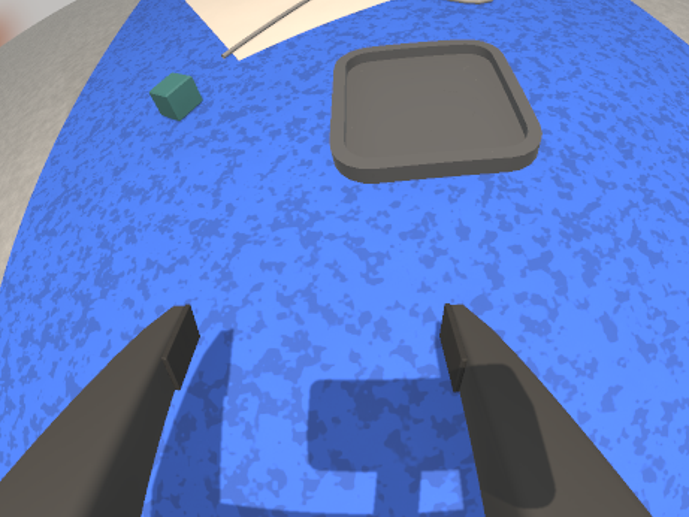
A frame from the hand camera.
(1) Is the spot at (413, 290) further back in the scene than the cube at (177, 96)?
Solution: No.
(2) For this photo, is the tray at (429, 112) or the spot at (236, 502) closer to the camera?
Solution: Depth-wise, of the tray at (429, 112) and the spot at (236, 502), the nearer is the spot at (236, 502).
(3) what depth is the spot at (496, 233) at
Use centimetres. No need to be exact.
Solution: From where the picture was taken, the spot at (496, 233) is about 18cm away.
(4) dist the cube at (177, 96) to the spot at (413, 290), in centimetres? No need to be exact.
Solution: Straight-line distance, the cube at (177, 96) to the spot at (413, 290): 22cm.
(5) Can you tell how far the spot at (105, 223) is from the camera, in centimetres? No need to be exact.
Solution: In camera coordinates, the spot at (105, 223) has a depth of 23cm.
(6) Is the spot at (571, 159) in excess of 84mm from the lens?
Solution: Yes.
